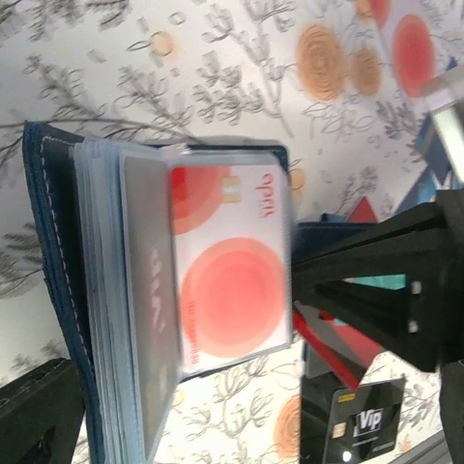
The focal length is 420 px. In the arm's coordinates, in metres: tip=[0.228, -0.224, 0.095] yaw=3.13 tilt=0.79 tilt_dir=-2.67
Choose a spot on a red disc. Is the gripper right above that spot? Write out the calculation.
Red disc: pixel (234, 263)
Where the gripper would land: (111, 304)
Offset right in the image ≈ 0.050 m
Offset up in the image ≈ 0.012 m
Image right, in the arm's axes = (cos(yaw), sin(yaw)) = (cos(3.13), sin(3.13)) = (-1.000, 0.012)
Image up, in the arm's axes = (-sin(yaw), cos(yaw)) = (-0.012, -1.000)
Move = offset right · image right + offset up · image up = 0.050 · (-1.000, 0.012) + 0.012 · (-0.012, -1.000) = (-0.050, -0.011) m
Target = tip + move = (0.228, -0.224) + (-0.050, -0.011) = (0.178, -0.235) m
Distance to move = √((-0.050)² + (-0.011)²) = 0.051 m
Lined up (within 0.02 m)? 0.051 ≥ 0.02, so no
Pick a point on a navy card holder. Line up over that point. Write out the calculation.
Navy card holder: pixel (50, 253)
Where the gripper would land: (111, 304)
Offset right in the image ≈ -0.034 m
Offset up in the image ≈ 0.031 m
Image right, in the arm's axes = (cos(yaw), sin(yaw)) = (cos(3.13), sin(3.13)) = (-1.000, 0.012)
Image up, in the arm's axes = (-sin(yaw), cos(yaw)) = (-0.012, -1.000)
Move = offset right · image right + offset up · image up = -0.034 · (-1.000, 0.012) + 0.031 · (-0.012, -1.000) = (0.034, -0.031) m
Target = tip + move = (0.228, -0.224) + (0.034, -0.031) = (0.262, -0.255) m
Distance to move = √(0.034² + (-0.031)²) = 0.046 m
Lined up before the move (within 0.02 m)? 0.046 ≥ 0.02, so no
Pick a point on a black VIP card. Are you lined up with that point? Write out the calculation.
Black VIP card: pixel (366, 425)
Where the gripper would land: (111, 304)
Offset right in the image ≈ 0.169 m
Offset up in the image ≈ -0.117 m
Image right, in the arm's axes = (cos(yaw), sin(yaw)) = (cos(3.13), sin(3.13)) = (-1.000, 0.012)
Image up, in the arm's axes = (-sin(yaw), cos(yaw)) = (-0.012, -1.000)
Move = offset right · image right + offset up · image up = 0.169 · (-1.000, 0.012) + (-0.117) · (-0.012, -1.000) = (-0.168, 0.119) m
Target = tip + move = (0.228, -0.224) + (-0.168, 0.119) = (0.060, -0.105) m
Distance to move = √((-0.168)² + 0.119²) = 0.206 m
Lined up (within 0.02 m)? 0.206 ≥ 0.02, so no
